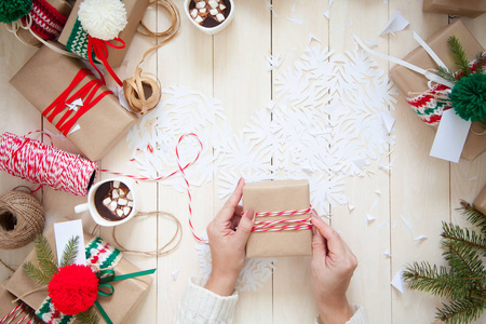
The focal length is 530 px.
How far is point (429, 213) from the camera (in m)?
0.869
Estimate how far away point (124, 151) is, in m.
0.872
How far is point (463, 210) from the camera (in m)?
0.865
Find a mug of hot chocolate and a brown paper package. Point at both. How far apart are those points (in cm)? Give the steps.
Mug of hot chocolate: at (111, 201), depth ≈ 83.4 cm
Brown paper package: at (54, 82), depth ≈ 82.0 cm
Difference in the image plane ≈ 20.4 cm
Depth difference = 83.4 - 82.0 = 1.4 cm
Straight-line distance = sqrt(difference in the image plane^2 + depth difference^2) = sqrt(20.4^2 + 1.4^2) = 20.4 cm
